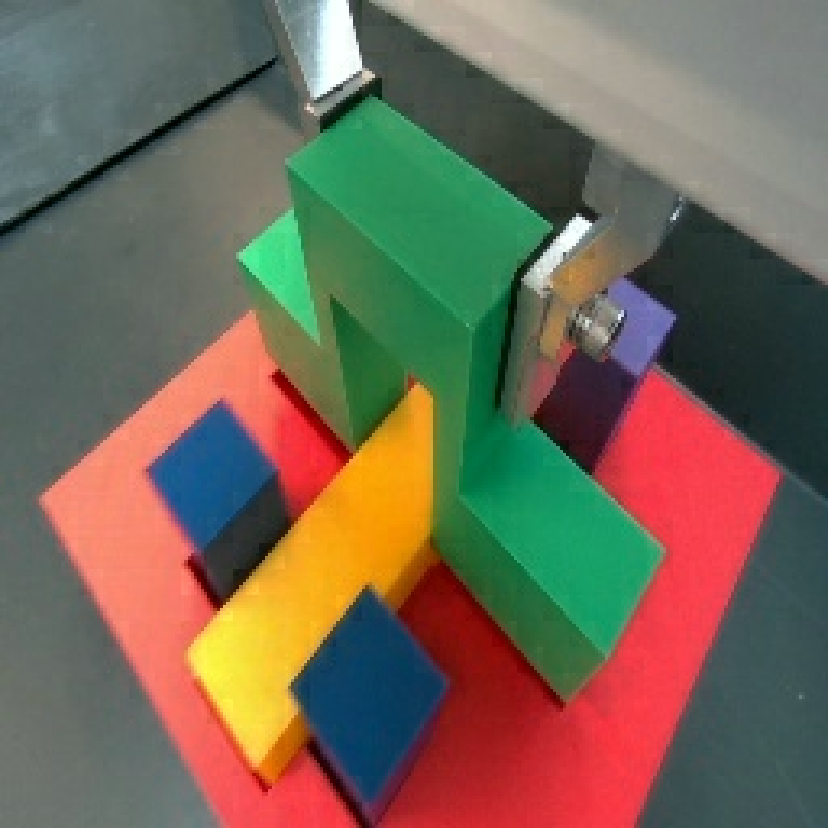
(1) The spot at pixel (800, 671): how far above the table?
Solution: Relative to the table, the height of the spot at pixel (800, 671) is 0.0cm.
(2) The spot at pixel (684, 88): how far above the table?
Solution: Measured up from the table, the spot at pixel (684, 88) is at 21.4cm.
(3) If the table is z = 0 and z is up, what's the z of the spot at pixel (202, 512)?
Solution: The spot at pixel (202, 512) is 10.6cm above the table.
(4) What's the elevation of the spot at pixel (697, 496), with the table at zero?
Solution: Relative to the table, the height of the spot at pixel (697, 496) is 5.5cm.
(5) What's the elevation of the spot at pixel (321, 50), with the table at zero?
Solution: The spot at pixel (321, 50) is 17.7cm above the table.
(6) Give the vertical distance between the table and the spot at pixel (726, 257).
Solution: Measured up from the table, the spot at pixel (726, 257) is at 6.8cm.
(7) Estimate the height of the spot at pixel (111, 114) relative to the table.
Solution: The spot at pixel (111, 114) is 1.7cm above the table.
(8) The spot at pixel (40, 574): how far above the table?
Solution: Relative to the table, the height of the spot at pixel (40, 574) is 0.0cm.
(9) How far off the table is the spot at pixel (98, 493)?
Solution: Relative to the table, the height of the spot at pixel (98, 493) is 5.4cm.
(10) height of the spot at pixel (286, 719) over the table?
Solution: Measured up from the table, the spot at pixel (286, 719) is at 8.0cm.
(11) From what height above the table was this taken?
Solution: The lens's height over the table is 24.7cm.
